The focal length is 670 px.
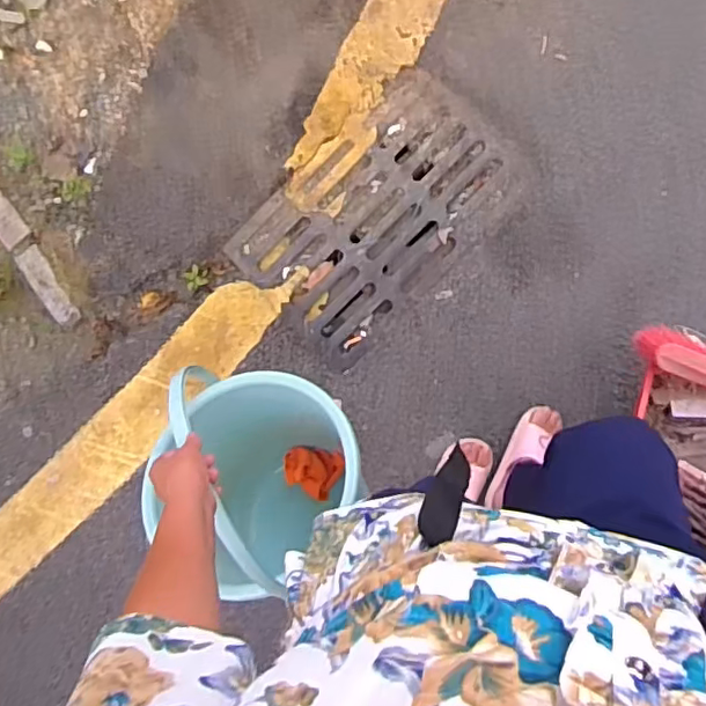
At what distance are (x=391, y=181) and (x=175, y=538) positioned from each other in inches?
42.20

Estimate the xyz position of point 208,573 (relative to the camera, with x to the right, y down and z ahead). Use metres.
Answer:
(-0.124, 0.189, 0.575)

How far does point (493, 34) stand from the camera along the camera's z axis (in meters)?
1.420

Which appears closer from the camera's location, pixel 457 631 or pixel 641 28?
pixel 457 631

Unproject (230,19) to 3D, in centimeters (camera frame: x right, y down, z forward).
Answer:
(-27.0, -73.9, 148.1)

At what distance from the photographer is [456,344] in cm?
140.2

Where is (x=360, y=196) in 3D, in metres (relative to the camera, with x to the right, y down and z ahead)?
(0.017, -0.347, 1.480)

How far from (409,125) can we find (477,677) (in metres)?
1.356

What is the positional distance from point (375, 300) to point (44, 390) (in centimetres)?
79.1

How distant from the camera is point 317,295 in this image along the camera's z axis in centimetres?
148.1

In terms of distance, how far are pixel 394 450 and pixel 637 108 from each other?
2.833 feet

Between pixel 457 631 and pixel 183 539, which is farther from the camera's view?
pixel 183 539

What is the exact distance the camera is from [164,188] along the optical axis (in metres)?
1.472

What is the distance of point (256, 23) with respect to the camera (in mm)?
1480

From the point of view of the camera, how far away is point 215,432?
1071mm

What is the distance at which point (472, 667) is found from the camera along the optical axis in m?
0.273

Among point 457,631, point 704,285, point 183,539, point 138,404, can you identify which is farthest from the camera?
point 138,404

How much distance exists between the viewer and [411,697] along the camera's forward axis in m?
0.258

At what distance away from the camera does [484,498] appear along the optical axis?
130.2cm

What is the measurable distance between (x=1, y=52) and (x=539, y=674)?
66.68 inches

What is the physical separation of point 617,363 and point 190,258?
3.035 ft

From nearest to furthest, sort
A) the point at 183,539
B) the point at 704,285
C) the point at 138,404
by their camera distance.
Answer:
the point at 183,539, the point at 704,285, the point at 138,404

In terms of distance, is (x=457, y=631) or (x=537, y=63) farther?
(x=537, y=63)
